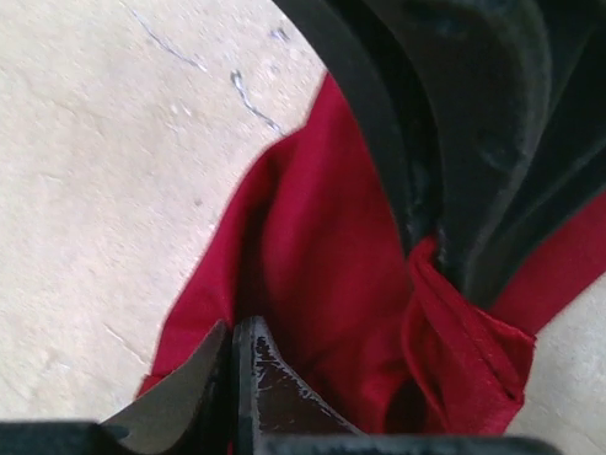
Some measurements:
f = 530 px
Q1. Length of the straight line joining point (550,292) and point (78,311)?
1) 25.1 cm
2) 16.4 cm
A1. 2

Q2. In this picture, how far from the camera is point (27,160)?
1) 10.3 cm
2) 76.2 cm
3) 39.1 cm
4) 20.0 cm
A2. 4

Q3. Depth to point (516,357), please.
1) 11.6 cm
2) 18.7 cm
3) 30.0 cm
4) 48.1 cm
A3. 1

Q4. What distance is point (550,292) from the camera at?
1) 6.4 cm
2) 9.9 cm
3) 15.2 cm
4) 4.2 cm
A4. 3

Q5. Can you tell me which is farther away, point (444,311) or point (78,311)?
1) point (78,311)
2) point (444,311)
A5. 1

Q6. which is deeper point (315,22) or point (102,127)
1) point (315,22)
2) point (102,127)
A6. 2

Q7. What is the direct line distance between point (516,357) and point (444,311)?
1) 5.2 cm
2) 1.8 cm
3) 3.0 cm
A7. 2

